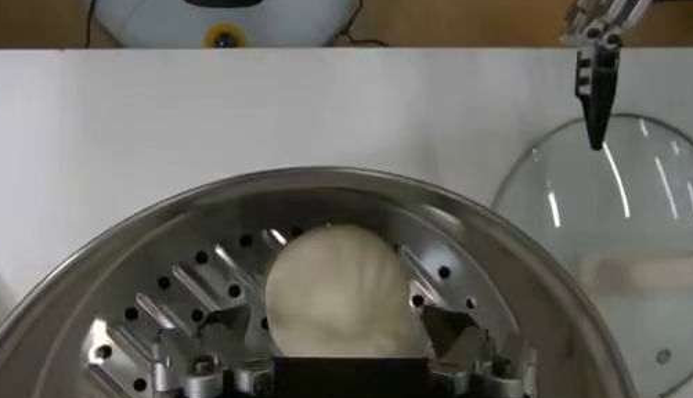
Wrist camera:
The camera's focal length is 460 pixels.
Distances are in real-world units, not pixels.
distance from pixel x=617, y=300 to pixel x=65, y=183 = 0.52 metres
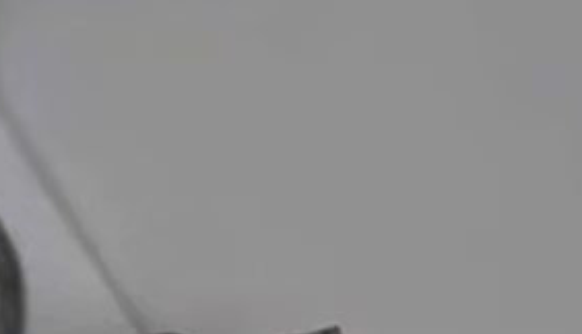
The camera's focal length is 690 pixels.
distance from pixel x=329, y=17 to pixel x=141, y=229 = 0.33 metres
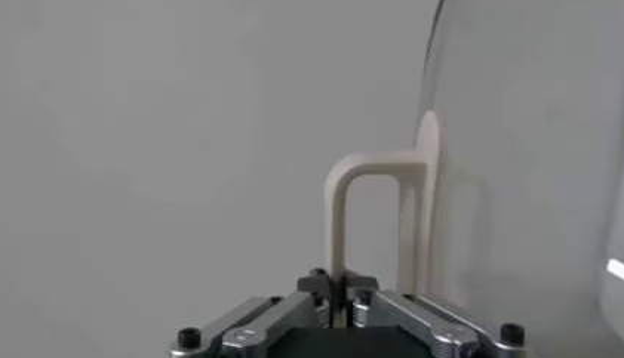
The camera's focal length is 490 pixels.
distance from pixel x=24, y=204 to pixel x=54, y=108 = 0.14 metres
